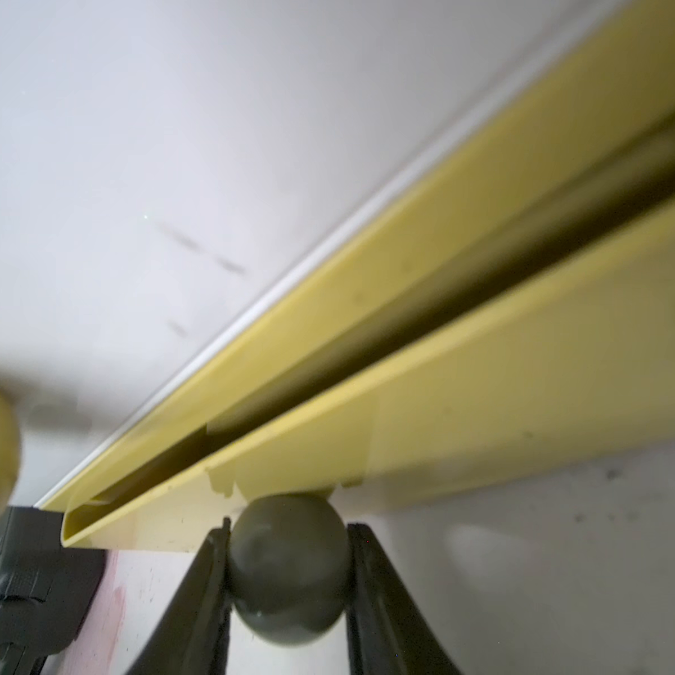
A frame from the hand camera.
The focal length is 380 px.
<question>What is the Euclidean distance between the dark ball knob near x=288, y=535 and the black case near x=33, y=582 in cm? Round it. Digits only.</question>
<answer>25</answer>
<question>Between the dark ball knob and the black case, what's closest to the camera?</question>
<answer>dark ball knob</answer>
